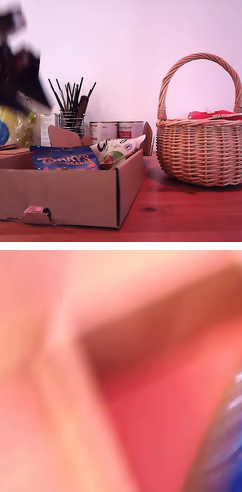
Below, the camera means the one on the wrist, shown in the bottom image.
> What's the camera's distance to the surface at [145, 283]? Measure in cm. Roughly is fine. Number only.
25
> What distance is the surface at [108, 331] from the camera at? Measure in cm. Roughly is fine. Number only.
25
> Tell me the distance between the camera and the surface at [204, 462]. Measure in cm. Roughly is fine. Number only.
26
> Camera distance of the surface at [121, 326]? Measure in cm. Roughly is fine. Number only.
25
> The surface at [113, 307] — depth? Measure in cm. Roughly is fine. Number only.
25
> How far does the camera sit from the surface at [19, 446]? Measure in cm. Roughly is fine. Number only.
28
> Judging from the image, how far is the surface at [19, 446] from the surface at [121, 326]? Measure in cm. Roughly is fine. Number only.
8
